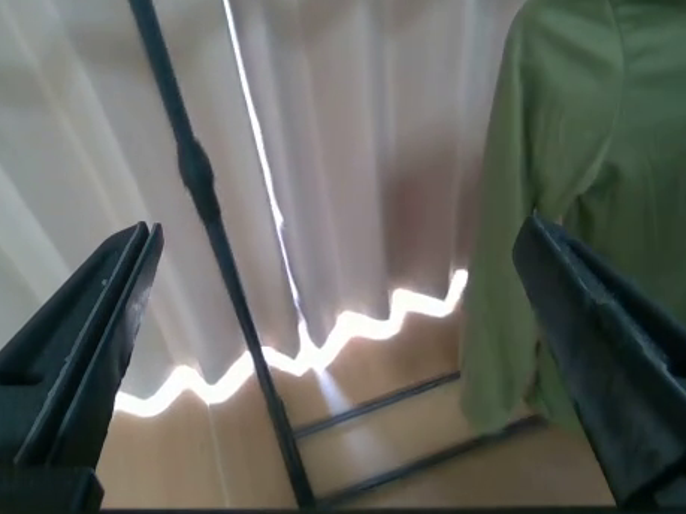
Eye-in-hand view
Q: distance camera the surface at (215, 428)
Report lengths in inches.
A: 44.1 inches
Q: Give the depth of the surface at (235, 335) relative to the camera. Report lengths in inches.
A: 45.7 inches
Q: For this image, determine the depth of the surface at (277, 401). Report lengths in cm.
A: 103.2 centimeters
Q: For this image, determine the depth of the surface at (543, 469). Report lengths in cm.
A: 102.2 centimeters
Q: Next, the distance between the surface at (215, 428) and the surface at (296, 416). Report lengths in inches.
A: 7.6 inches
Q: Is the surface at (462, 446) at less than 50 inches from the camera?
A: yes
